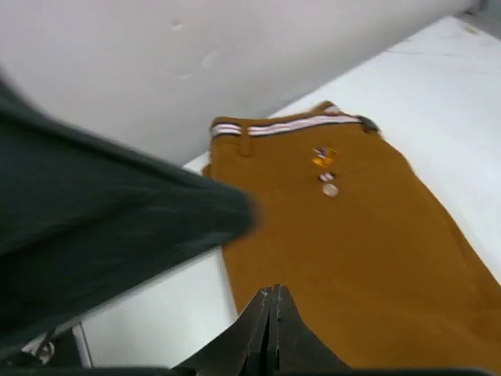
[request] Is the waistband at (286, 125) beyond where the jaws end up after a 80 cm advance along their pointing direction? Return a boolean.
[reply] False
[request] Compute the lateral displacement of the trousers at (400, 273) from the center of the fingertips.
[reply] 11.3 cm to the right.
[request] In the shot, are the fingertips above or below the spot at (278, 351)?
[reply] Above.
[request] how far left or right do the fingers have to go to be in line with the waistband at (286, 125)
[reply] 0.5 cm to the right.
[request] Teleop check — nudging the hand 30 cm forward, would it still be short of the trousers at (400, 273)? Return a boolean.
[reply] False
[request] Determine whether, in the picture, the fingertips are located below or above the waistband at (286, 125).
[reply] Below.
